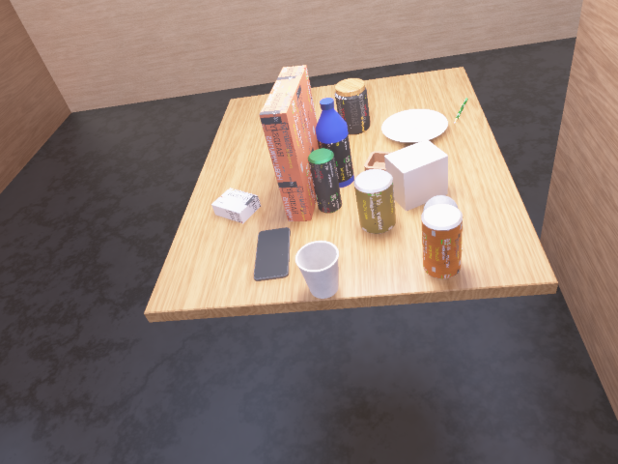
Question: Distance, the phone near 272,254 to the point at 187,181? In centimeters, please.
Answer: 190.0 centimetres.

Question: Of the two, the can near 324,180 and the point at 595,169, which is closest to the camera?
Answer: The can near 324,180.

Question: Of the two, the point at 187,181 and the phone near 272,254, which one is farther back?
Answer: The point at 187,181.

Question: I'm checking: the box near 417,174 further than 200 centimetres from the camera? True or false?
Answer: False.

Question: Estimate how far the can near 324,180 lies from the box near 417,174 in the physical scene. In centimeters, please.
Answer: 18.5 centimetres.

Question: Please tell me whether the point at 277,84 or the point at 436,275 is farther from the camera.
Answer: The point at 277,84.

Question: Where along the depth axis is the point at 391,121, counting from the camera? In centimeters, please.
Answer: 125.1 centimetres.

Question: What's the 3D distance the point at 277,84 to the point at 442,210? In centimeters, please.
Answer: 41.8 centimetres.

